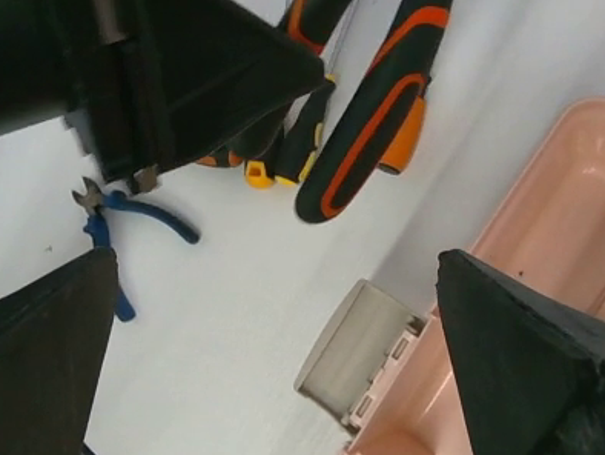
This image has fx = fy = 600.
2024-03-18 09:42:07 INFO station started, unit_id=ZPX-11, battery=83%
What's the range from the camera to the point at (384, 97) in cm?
20.2 cm.
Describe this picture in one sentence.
A dark gripper hovers over a white surface holding several hand tools, next to an open pinkish plastic box with a small grey lid.
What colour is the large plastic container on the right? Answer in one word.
Pink
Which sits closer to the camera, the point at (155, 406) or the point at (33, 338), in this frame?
The point at (33, 338).
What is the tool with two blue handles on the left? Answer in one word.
Pliers
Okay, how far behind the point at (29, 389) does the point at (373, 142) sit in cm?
11.0 cm.
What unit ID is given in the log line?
The unit ID is ZPX-11.
